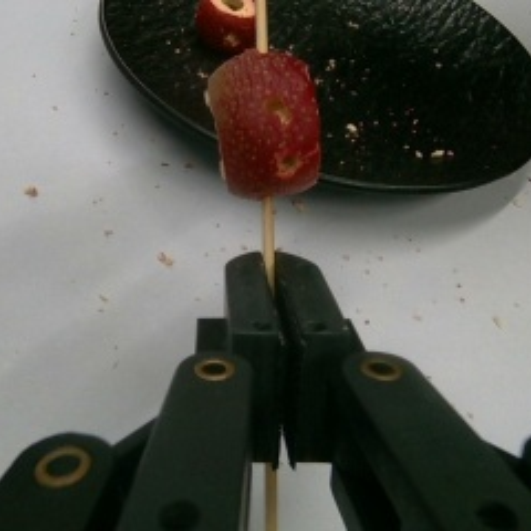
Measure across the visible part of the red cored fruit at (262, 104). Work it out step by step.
True size ≈ 2.5 cm
Edge pixels: (251, 49), (281, 192)
Size in pixels = √((281 - 251)² + (192 - 49)²) = 146 px
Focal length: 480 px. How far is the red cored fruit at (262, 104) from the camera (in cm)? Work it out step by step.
Distance = focal length · true size / size in pixels = 480 · 2.5 / 146 = 8.2 cm
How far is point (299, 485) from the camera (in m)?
0.12
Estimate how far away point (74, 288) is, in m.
0.15
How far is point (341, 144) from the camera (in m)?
0.19
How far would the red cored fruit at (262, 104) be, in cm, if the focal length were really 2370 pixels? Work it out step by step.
Distance = focal length · true size / size in pixels = 2370 · 2.5 / 146 = 40.6 cm
